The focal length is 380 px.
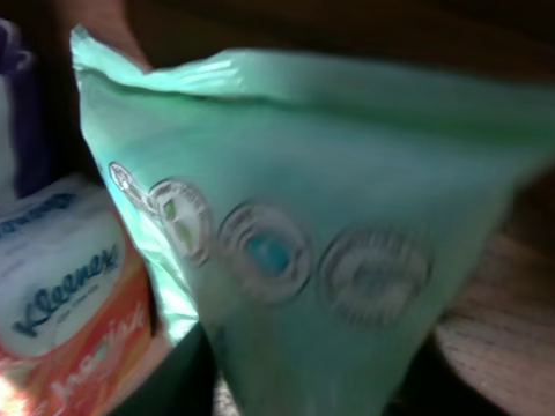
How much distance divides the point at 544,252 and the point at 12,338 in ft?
0.36

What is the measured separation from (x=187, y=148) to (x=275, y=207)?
0.89 inches

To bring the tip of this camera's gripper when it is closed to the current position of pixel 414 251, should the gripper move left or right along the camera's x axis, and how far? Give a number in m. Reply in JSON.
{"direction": "right", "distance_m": 0.023}

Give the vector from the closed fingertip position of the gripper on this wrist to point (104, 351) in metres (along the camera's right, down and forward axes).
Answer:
(-0.053, 0.008, 0.016)

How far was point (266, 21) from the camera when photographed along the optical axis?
6.9 cm

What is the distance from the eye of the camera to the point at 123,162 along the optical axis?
0.272 feet

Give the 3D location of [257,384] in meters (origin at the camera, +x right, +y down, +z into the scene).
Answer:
(-0.004, 0.036, 0.076)

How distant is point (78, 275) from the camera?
93mm

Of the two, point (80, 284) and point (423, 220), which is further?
point (80, 284)

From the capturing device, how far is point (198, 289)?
0.08 m

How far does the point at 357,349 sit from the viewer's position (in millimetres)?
70

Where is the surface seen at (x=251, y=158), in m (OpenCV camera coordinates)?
(-0.005, -0.009, 0.071)

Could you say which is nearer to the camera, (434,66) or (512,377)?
(434,66)

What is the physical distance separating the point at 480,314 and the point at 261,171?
56 millimetres

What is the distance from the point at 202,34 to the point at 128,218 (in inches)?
1.96

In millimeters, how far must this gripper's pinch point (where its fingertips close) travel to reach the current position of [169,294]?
39

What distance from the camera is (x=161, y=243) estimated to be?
0.09 m

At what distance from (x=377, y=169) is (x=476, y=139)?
1.6 cm

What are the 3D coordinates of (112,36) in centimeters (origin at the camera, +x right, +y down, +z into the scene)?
(-3.7, -3.8, 8.4)

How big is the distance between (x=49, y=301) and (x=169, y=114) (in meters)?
0.05

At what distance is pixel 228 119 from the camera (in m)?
0.07

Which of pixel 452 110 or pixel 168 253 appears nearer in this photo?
pixel 452 110

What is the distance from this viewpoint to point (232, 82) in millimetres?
73

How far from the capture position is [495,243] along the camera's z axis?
7.1 centimetres
